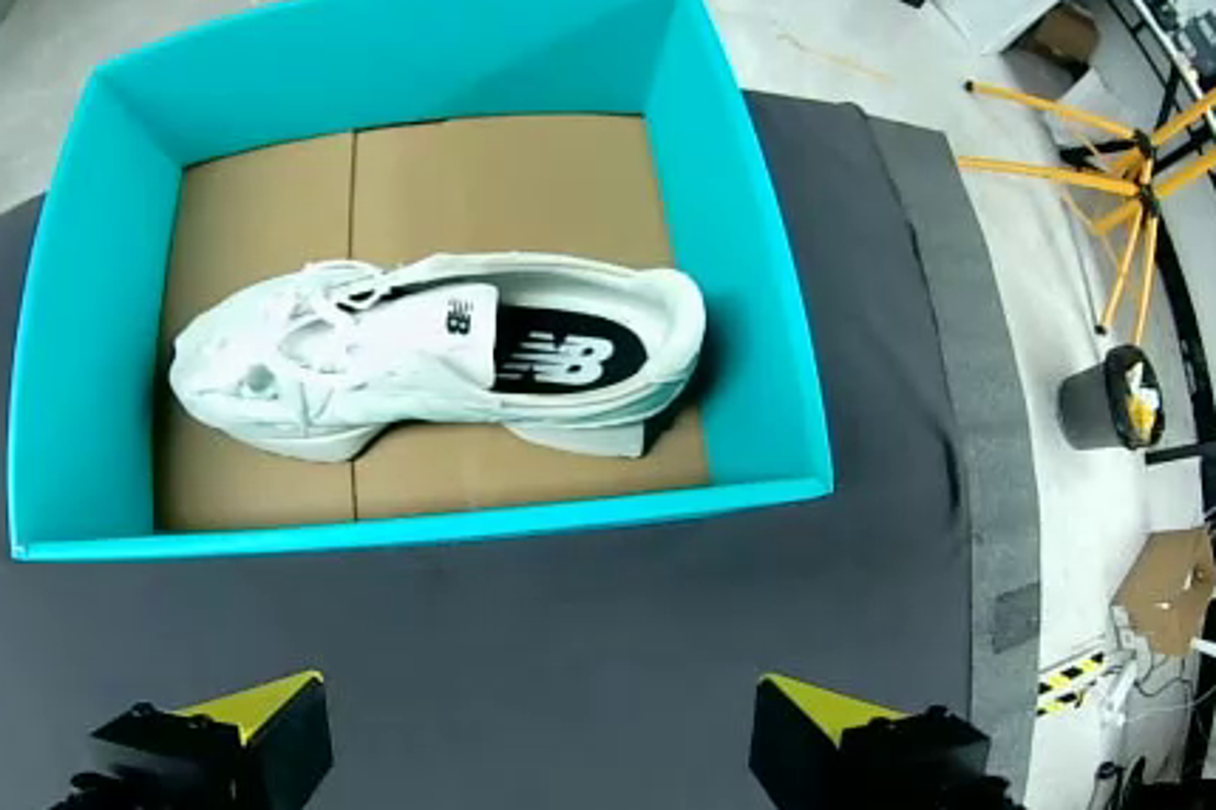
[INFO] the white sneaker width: 3 inches
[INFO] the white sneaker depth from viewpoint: 10 inches
